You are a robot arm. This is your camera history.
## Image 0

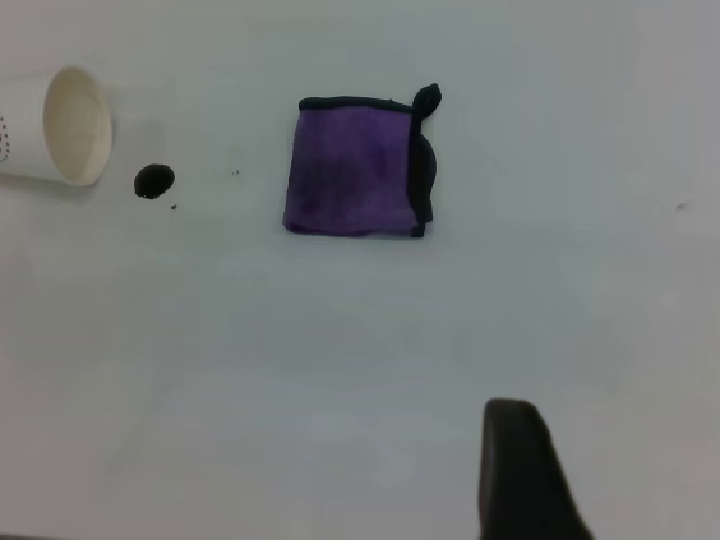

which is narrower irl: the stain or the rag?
The stain.
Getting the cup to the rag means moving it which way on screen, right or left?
Right.
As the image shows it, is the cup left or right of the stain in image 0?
Left.
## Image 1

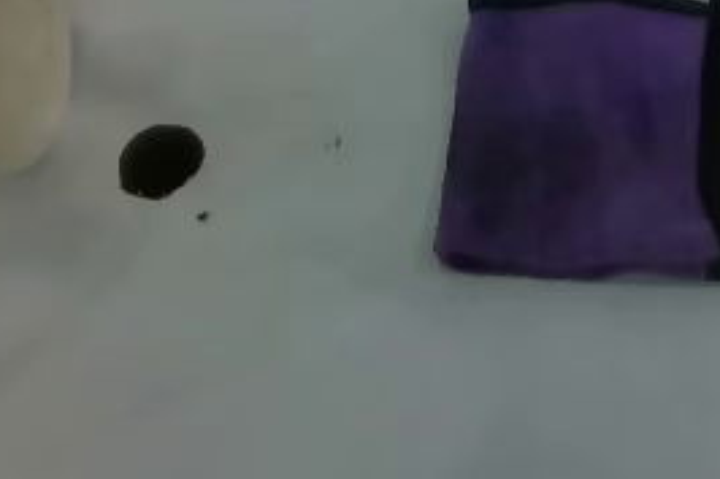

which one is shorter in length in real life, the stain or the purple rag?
The stain.
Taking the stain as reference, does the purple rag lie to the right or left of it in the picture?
Right.
